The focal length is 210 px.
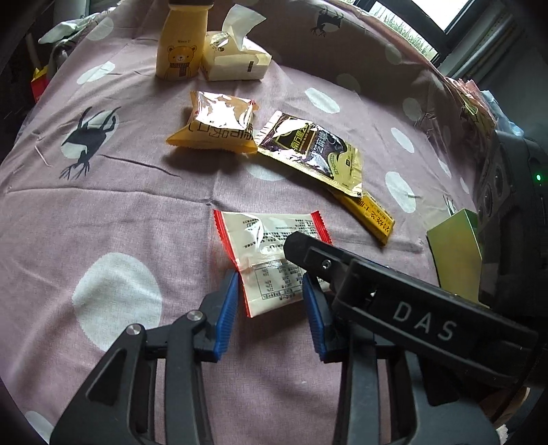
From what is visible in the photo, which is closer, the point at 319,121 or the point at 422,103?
the point at 319,121

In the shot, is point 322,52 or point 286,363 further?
point 322,52

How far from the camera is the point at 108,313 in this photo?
9.7 centimetres

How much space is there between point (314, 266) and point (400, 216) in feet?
0.645

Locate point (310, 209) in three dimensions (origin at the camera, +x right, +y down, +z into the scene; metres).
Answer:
(0.033, -0.013, 0.194)

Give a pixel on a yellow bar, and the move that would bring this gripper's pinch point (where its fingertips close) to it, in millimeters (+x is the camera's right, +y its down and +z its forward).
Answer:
[373,219], offset (103, -39, 71)

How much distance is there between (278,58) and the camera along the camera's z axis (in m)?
0.359

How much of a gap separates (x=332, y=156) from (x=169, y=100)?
0.206m

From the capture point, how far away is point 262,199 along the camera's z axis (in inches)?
7.13

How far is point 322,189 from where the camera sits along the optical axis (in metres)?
0.209

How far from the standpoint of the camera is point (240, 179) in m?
0.182

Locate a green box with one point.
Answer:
(456, 253)

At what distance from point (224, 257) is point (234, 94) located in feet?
0.706

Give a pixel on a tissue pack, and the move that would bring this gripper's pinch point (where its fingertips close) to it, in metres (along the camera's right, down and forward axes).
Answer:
(236, 62), offset (-0.053, -0.259, 0.094)

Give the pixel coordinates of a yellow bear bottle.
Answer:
(180, 51)

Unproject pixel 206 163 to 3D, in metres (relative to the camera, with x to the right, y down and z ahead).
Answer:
(-0.062, -0.054, 0.177)

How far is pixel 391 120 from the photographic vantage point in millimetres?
392

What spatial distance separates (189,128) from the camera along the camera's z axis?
0.156 m

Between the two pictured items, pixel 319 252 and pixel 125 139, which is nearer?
pixel 319 252

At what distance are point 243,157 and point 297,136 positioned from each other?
7.0 centimetres

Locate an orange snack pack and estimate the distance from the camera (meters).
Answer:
[216,127], 0.162 meters

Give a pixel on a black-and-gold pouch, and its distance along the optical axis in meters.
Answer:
(315, 151), 0.220 meters

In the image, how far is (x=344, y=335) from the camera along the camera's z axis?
0.069 meters
